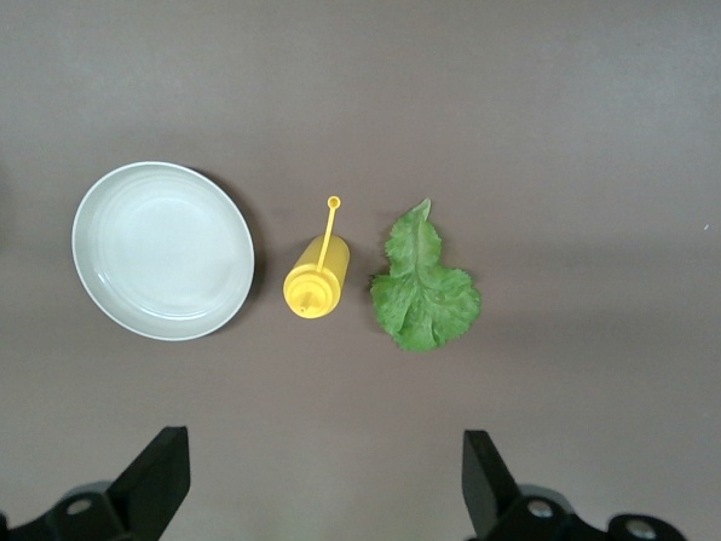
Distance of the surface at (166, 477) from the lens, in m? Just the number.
0.133
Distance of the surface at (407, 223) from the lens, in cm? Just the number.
50.6
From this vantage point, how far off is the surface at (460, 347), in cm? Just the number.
55.1
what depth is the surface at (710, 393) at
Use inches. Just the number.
21.9
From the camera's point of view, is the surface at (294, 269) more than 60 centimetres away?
nope
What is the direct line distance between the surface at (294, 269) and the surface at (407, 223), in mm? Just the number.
163
